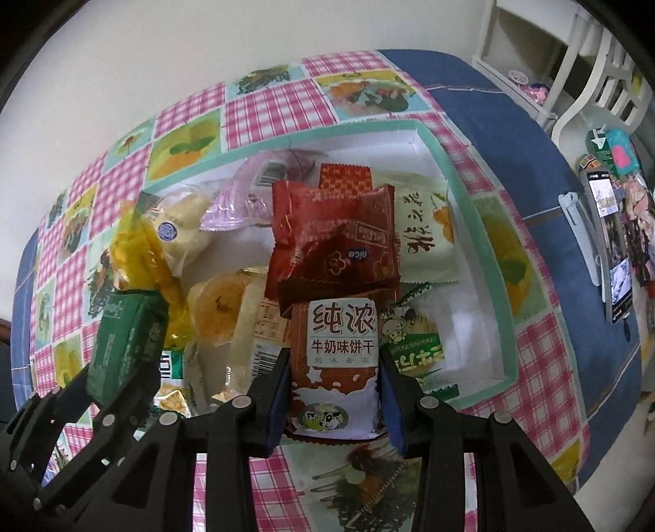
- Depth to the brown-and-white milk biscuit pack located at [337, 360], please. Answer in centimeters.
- 10.3 cm
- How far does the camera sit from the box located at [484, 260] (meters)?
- 0.153 m
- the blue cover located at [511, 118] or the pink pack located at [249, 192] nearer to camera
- the pink pack
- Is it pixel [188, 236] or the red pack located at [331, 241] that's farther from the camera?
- pixel [188, 236]
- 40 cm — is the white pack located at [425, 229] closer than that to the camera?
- yes
